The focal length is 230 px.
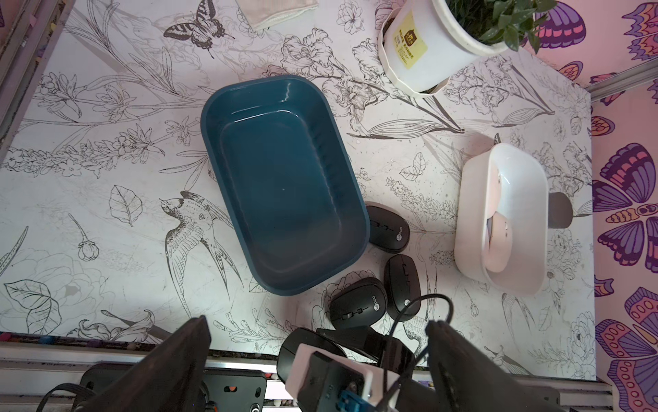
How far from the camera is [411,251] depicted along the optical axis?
16.06 inches

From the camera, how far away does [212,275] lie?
11.95 inches

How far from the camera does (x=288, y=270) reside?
13.07 inches

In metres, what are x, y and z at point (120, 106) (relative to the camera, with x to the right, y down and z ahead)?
(-0.251, -0.113, 0.292)

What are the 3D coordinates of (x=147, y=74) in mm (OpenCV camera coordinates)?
(-227, -159, 306)

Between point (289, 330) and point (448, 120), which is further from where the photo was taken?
point (448, 120)

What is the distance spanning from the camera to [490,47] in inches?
12.34

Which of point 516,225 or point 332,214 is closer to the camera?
point 332,214

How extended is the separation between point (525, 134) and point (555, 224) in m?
0.21

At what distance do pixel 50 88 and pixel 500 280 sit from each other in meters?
0.73

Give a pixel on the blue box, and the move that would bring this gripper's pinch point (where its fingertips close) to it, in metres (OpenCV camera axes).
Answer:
(284,186), offset (-0.050, -0.073, 0.249)

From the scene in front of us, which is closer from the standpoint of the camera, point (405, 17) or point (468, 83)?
point (405, 17)

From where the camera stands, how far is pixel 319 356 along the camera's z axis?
0.16m

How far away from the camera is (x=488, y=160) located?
1.325 ft

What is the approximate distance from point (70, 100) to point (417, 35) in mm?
470

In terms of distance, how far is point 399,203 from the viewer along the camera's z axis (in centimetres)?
41.1

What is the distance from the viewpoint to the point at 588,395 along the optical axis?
0.51m

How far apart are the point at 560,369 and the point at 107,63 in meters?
0.95
